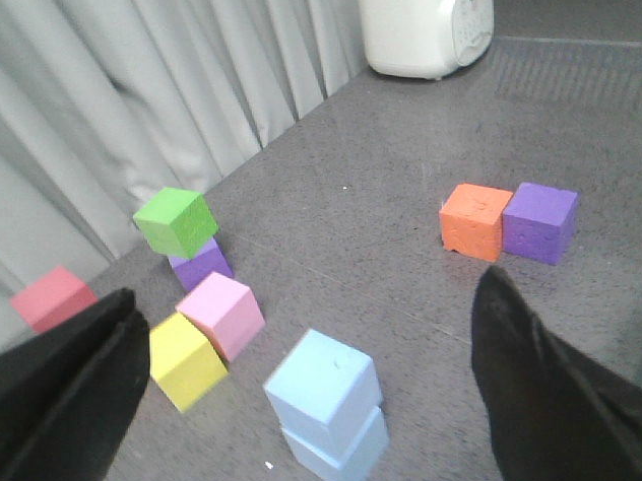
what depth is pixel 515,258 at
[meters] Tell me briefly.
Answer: About 0.570 m.
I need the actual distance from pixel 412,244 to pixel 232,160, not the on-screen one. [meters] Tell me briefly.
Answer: Around 0.375 m, point to point.
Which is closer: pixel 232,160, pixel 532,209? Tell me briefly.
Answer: The nearer one is pixel 532,209.
